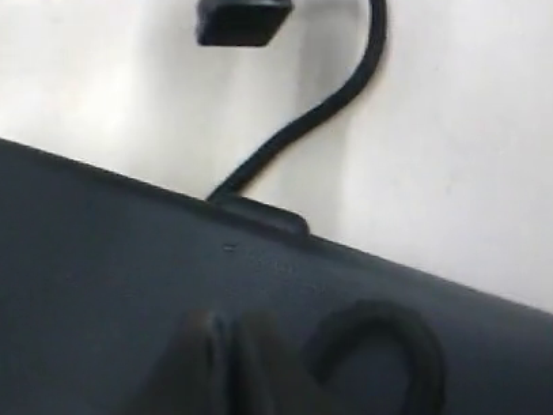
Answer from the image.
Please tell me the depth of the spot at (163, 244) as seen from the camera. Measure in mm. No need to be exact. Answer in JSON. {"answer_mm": 196}
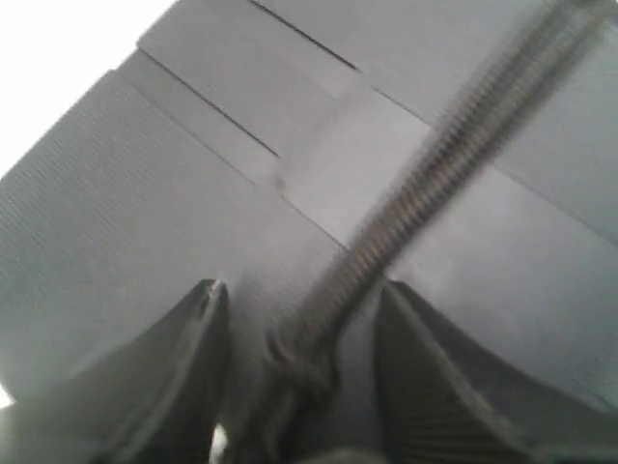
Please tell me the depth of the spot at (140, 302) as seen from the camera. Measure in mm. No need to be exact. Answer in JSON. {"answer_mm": 154}
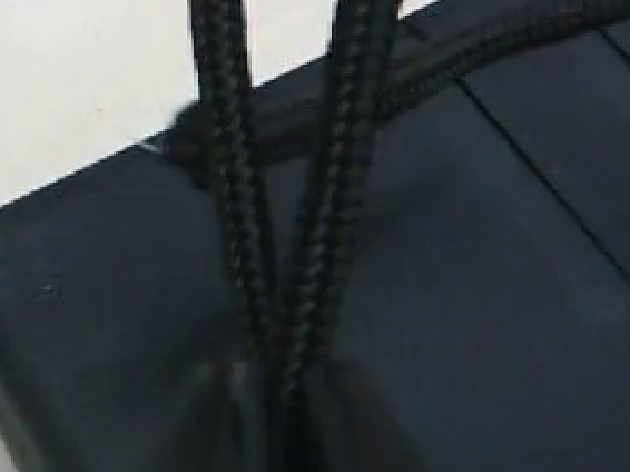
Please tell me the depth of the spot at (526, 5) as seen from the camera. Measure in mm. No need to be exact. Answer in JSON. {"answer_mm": 258}
